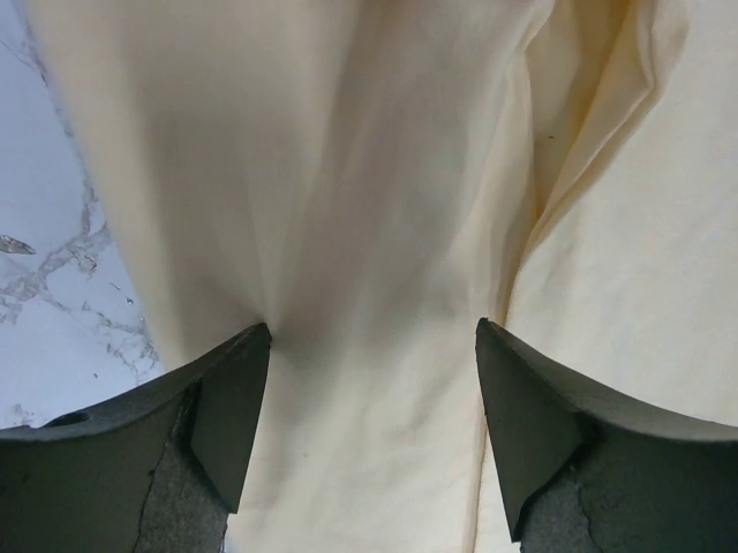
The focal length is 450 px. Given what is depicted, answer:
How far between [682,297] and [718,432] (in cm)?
14.2

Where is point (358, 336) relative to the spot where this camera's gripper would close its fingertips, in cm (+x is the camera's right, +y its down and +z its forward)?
(-0.4, 0.1, -0.1)

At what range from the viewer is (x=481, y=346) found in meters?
0.143

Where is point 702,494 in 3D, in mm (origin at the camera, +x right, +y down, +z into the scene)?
(37, 25, 51)

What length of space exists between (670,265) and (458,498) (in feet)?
0.443

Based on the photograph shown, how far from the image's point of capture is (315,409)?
0.160 meters

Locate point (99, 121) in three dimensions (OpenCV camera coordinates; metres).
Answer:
(-0.071, -0.040, 0.115)

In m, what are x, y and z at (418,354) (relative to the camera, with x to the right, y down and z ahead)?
(0.015, 0.027, 0.159)

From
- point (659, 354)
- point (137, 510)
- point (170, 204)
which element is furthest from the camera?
point (659, 354)

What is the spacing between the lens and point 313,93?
12.0 centimetres

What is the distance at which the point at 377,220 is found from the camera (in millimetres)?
130

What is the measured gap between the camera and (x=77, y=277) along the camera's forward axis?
5.27 inches

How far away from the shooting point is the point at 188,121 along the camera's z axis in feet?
0.389

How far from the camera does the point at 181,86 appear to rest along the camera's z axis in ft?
0.376

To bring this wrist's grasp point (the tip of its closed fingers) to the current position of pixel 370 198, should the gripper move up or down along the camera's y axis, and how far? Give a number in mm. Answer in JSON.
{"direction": "up", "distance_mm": 41}

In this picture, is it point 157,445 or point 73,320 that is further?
point 73,320

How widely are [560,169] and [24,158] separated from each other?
0.152 m

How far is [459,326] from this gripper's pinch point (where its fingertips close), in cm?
3.3

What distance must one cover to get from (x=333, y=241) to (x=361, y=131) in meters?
0.033

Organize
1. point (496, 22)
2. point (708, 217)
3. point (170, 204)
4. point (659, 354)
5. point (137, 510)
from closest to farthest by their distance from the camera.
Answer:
point (137, 510) < point (496, 22) < point (170, 204) < point (708, 217) < point (659, 354)

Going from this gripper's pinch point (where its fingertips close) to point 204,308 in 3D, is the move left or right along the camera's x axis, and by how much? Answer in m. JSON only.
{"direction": "left", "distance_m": 0.052}

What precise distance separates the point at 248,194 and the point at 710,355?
20.6 cm

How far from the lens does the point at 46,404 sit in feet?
0.493

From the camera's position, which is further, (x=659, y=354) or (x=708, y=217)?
(x=659, y=354)

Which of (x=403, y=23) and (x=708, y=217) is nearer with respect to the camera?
(x=403, y=23)

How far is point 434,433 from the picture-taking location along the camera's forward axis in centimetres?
18.2
